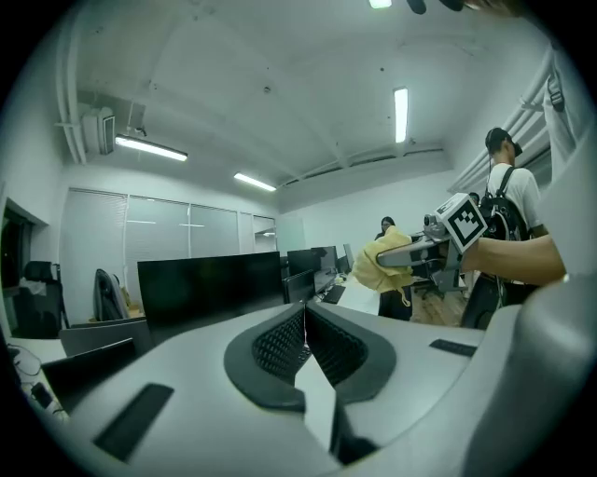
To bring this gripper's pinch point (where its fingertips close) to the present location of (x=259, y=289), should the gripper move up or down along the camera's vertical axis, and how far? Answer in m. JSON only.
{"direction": "down", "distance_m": 0.205}

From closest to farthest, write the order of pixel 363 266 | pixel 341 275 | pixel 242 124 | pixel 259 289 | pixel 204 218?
1. pixel 363 266
2. pixel 259 289
3. pixel 341 275
4. pixel 242 124
5. pixel 204 218

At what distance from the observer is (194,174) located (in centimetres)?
249.6

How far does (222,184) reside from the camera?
309.4 centimetres

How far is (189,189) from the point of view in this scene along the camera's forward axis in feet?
7.923

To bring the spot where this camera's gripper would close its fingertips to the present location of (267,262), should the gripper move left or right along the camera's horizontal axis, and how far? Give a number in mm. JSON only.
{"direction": "left", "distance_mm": 173}

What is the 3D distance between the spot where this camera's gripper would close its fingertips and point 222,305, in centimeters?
53.2

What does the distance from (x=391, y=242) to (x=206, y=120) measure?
3.098 meters

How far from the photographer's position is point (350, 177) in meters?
3.711

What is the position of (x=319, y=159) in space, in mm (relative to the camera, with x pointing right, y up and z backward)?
(551, 2129, -3633)

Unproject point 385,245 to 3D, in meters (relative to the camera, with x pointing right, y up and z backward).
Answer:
(0.176, -0.020, -0.262)

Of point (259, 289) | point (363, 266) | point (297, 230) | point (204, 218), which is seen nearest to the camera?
point (363, 266)

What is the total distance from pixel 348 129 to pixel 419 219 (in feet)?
8.686

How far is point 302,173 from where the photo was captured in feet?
13.886

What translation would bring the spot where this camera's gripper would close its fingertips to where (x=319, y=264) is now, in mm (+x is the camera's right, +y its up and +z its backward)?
(198, -245, -1334)

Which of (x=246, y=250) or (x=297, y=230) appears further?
(x=297, y=230)

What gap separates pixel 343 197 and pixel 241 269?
3740mm

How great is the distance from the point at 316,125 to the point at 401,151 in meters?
2.314

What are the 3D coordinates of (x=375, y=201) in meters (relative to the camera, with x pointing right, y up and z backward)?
(1.966, 0.886, -3.347)

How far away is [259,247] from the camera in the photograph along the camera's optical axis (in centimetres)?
391.3

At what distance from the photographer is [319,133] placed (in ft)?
7.832

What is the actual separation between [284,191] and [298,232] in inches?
63.89

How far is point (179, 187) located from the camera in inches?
87.69

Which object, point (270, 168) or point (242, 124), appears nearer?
point (242, 124)

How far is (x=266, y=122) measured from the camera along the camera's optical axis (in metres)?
2.227

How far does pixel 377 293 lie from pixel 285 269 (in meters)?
1.353

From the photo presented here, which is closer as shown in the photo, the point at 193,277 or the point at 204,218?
the point at 193,277
